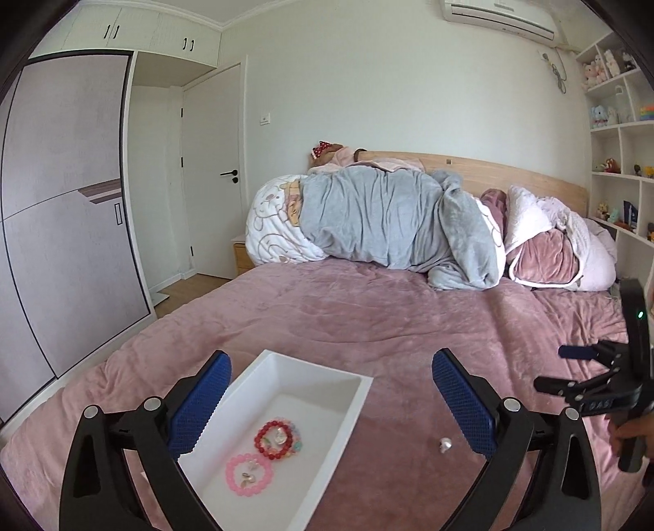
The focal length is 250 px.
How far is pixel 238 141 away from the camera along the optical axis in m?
1.72

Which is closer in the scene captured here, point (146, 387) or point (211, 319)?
point (146, 387)

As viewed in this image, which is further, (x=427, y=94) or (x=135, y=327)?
(x=135, y=327)

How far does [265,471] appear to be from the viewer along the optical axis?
279 mm

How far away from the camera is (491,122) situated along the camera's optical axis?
1065mm

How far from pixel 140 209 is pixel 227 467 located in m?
2.32

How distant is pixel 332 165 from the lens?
4.229 feet

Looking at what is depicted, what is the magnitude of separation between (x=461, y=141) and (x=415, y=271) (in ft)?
3.07

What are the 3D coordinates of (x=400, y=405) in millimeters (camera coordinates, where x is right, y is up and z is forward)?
(125, -217, 392)

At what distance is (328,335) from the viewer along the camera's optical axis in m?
0.61

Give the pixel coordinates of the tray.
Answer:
(352, 402)

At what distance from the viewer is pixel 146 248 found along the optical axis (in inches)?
73.82

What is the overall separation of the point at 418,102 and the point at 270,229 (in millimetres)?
1211

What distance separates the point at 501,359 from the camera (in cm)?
45.0

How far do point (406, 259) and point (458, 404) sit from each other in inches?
37.60

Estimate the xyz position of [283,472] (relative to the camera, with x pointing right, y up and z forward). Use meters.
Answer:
(-0.066, -0.275, 0.281)

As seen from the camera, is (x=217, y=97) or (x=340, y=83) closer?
(x=340, y=83)

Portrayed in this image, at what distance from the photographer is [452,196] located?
83.8 cm
